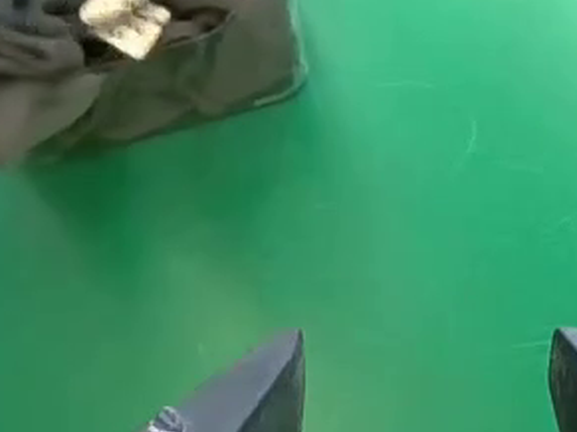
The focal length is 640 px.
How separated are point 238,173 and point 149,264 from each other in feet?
0.291

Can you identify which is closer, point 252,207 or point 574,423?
point 574,423

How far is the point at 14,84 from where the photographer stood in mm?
401

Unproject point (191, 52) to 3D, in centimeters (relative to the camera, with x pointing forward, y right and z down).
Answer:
(44.6, -6.2, -10.7)

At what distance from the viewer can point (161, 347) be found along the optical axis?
1.371 ft

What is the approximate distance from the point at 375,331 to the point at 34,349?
0.728 feet

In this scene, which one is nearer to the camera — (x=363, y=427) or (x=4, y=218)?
(x=363, y=427)

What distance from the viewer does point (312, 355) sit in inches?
15.39

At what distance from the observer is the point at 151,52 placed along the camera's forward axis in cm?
43.7

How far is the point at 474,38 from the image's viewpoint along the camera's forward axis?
48.9 cm

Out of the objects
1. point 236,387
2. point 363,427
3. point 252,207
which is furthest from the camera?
point 252,207

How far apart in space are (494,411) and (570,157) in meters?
0.182

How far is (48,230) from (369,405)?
0.264 m

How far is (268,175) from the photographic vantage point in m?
0.467

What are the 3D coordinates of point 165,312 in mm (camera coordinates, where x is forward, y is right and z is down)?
(430, -78, 63)

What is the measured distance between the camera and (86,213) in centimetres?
48.5

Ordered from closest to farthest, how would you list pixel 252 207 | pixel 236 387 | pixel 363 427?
pixel 236 387 → pixel 363 427 → pixel 252 207

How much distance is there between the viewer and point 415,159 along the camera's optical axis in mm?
446

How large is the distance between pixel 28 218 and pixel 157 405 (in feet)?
0.596

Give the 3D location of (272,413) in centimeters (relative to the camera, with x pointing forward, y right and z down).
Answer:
(8.0, -0.2, 2.4)

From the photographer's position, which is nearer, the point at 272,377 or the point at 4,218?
the point at 272,377

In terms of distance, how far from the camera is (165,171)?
1.606ft

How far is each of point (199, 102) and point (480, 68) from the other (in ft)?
0.683
